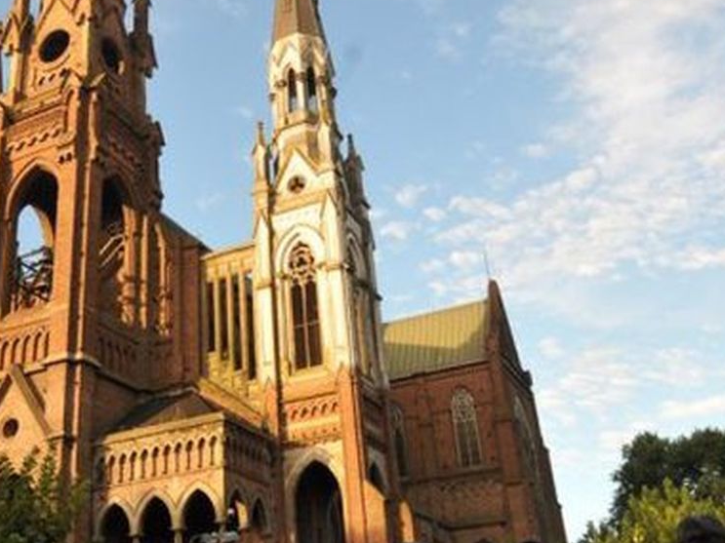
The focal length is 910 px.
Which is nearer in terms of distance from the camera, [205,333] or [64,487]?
[64,487]

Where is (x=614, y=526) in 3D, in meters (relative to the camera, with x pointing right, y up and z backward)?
(15.87, -16.31, -61.02)

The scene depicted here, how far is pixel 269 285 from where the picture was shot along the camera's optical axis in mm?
32413

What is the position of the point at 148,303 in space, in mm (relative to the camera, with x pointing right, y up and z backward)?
(-8107, -1220, -33882)

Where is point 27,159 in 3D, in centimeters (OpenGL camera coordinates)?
(-1282, 431, -3363)

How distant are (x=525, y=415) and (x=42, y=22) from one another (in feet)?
95.6

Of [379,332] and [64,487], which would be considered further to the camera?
[379,332]

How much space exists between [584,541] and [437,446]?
14913mm

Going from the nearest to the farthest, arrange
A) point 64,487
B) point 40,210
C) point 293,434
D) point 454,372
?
point 64,487
point 293,434
point 40,210
point 454,372

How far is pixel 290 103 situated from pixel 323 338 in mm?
11146

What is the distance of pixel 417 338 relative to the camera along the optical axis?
162 ft

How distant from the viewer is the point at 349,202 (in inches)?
1376

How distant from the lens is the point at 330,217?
32.9m

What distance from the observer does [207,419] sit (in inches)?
1047

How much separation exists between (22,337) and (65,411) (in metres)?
4.10

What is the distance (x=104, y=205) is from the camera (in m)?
36.6

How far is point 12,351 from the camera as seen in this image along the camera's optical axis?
30.4 m

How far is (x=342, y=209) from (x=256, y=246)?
348 cm

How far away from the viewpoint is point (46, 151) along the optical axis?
33323 mm

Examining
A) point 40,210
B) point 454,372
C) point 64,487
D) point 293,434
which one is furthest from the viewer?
point 454,372

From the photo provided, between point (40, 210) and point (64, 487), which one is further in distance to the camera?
point (40, 210)

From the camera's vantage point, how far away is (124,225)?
115 ft

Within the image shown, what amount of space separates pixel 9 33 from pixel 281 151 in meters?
13.2
